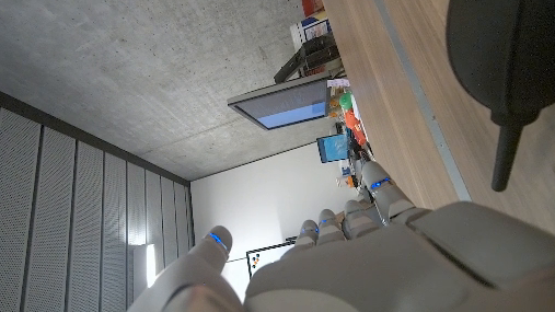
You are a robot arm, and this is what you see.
Please tell me the depth of the air blower at (525, 48) as seen from the camera. (in metres) Number only. Answer: 0.09
What's the camera depth reading for the spot at pixel (24, 136), in metres? Number only. Answer: 1.20
Is the spot at pixel (536, 78) nearer to the point the photo was taken from than the spot at pixel (226, 111)? Answer: yes
Given the spot at pixel (246, 88) and the spot at pixel (523, 80), return the one closer to the camera. Answer: spot at pixel (523, 80)
Estimate how far from the lens the spot at pixel (196, 116) is. (in metres) Number only. Answer: 1.70
Compute the depth of the spot at pixel (288, 54) in camera coordinates. (in metres) Number only. Answer: 1.43
In three-dimensional space, how far apart are the air blower at (525, 48) and the spot at pixel (246, 88), in metres? Number only. Answer: 1.56
